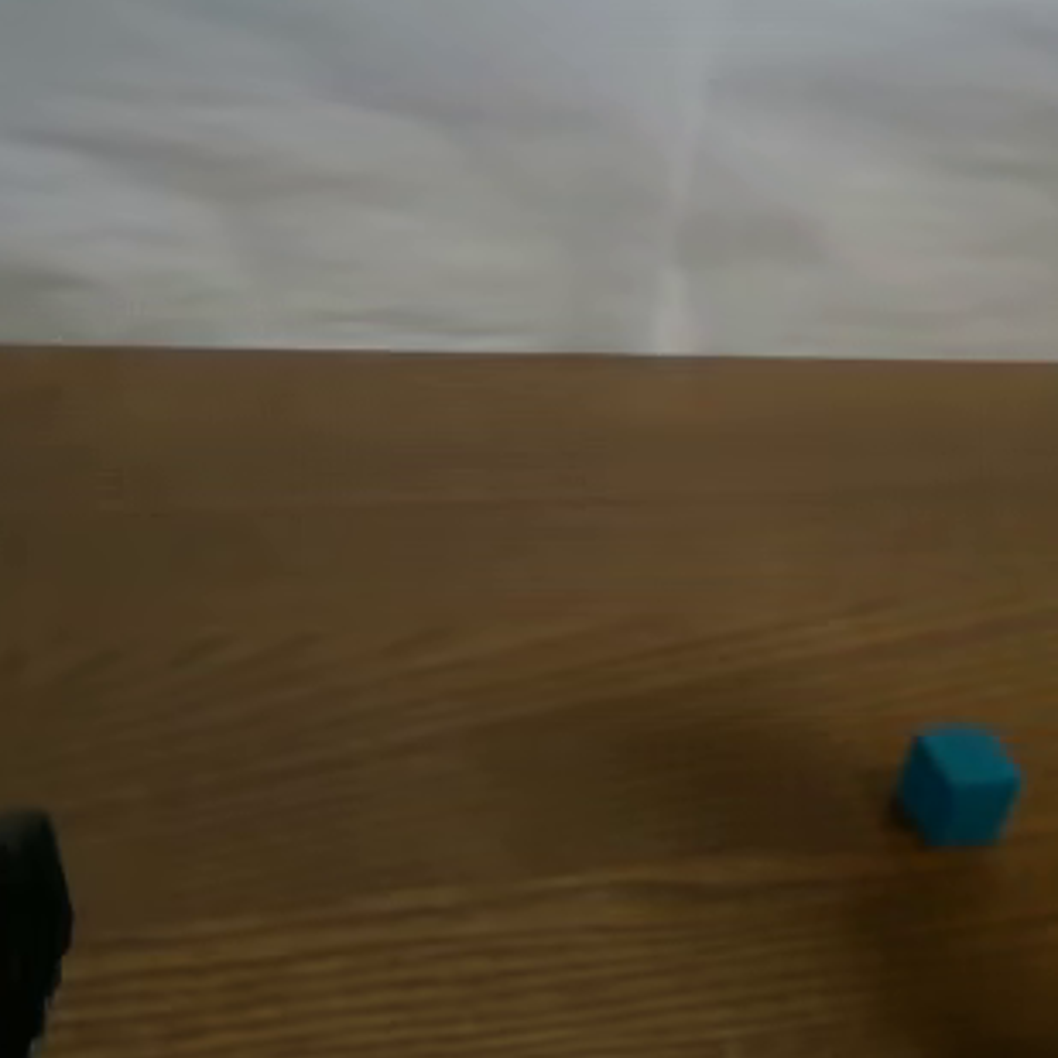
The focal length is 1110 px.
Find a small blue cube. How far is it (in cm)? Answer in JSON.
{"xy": [956, 782], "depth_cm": 34.9}
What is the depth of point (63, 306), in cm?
58.5
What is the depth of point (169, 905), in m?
0.301
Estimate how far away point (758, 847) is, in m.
0.349
